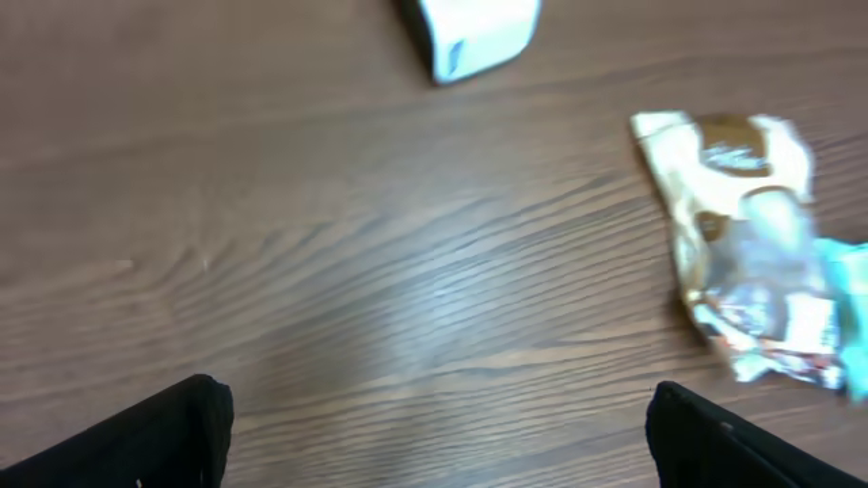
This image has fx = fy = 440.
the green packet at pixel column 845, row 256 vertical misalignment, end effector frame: Down 8.5cm
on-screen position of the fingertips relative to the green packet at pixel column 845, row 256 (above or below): Below
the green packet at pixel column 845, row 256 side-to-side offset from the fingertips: Right 31.9cm
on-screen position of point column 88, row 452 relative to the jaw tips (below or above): Below
